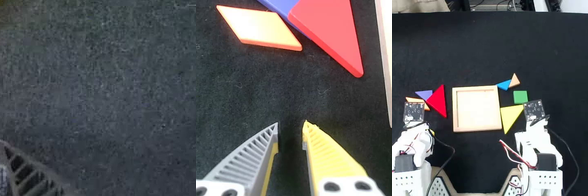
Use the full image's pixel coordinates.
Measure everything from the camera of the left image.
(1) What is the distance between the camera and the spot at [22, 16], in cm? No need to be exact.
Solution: 13 centimeters
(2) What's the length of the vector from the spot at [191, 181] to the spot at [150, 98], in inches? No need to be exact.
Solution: 1 inch
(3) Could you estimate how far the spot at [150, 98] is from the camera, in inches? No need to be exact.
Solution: 5 inches
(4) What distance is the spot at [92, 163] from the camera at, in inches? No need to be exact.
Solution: 5 inches
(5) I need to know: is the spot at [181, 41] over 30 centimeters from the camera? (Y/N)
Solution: N
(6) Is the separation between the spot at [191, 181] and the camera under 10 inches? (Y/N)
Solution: Y
